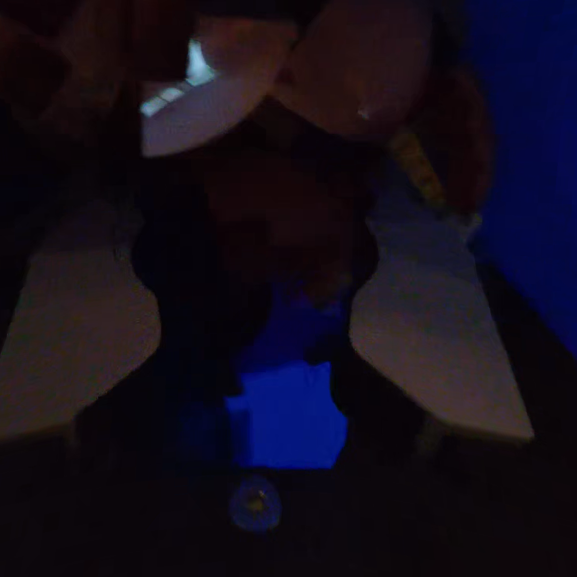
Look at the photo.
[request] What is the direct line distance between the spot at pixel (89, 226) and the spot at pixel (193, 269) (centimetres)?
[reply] 3.6
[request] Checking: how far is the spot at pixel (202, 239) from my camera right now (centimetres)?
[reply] 11.7
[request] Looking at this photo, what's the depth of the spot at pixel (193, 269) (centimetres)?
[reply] 12.5
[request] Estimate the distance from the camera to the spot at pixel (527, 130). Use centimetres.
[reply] 10.8
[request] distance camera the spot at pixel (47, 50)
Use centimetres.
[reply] 7.9
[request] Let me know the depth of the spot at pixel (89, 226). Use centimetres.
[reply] 9.6
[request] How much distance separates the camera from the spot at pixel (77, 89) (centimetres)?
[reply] 8.8
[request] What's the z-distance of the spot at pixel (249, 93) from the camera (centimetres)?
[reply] 9.0
